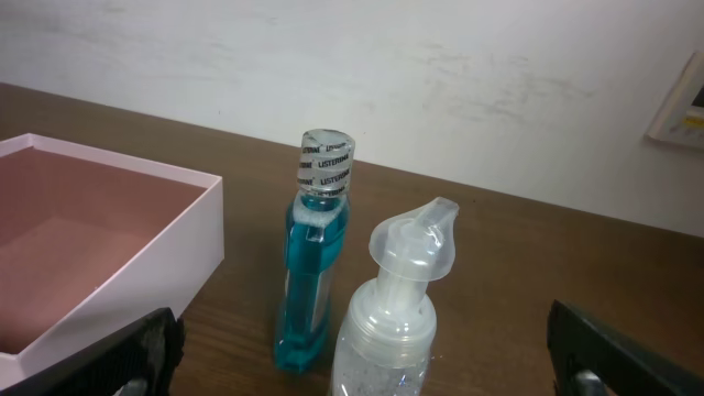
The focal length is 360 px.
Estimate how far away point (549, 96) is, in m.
0.523
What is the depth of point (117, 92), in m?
0.653
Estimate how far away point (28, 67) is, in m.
0.662
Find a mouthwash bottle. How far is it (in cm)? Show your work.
Pixel: (319, 208)
Edge pixels: (285, 245), (338, 255)
Apparent size = √((338 - 285)² + (255 - 245)²) = 54 px
True size ≈ 3.2 cm
Depth = focal length × true size / apparent size = 360 × 3.2 / 54 = 21.3 cm
